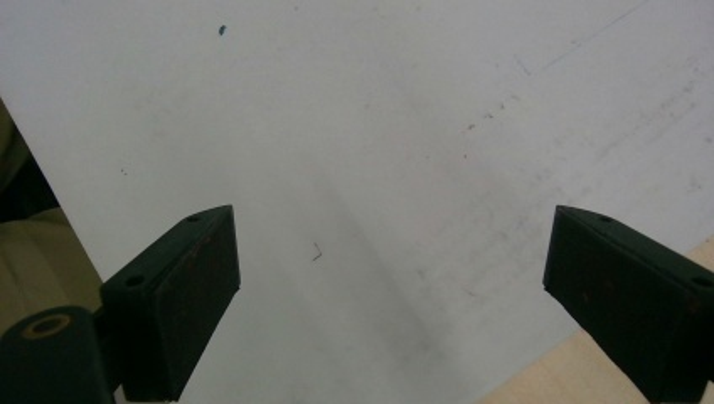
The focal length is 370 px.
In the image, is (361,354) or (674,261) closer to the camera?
(674,261)

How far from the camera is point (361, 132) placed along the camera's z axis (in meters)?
0.20

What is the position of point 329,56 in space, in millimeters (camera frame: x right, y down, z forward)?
(-15, -81, 203)

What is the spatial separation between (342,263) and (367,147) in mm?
63

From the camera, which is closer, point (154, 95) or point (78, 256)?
point (154, 95)

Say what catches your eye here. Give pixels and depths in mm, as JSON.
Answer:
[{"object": "bare board", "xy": [379, 101], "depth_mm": 200}]

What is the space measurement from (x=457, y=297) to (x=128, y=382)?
153 mm

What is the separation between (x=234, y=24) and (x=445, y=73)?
4.78 inches

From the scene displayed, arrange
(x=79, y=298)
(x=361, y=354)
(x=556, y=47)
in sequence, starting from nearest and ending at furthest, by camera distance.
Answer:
(x=361, y=354) → (x=556, y=47) → (x=79, y=298)

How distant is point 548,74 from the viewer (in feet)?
0.66

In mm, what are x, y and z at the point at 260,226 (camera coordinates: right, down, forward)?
(-50, 13, 191)

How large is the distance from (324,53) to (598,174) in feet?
0.53

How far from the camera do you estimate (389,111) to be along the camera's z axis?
199 mm

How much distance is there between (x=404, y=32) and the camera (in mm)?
205

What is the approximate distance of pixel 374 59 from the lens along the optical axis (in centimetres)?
20.3

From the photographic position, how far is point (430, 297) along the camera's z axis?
186 millimetres

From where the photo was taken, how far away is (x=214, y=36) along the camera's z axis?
205mm

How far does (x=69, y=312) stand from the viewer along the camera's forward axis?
6.0 cm
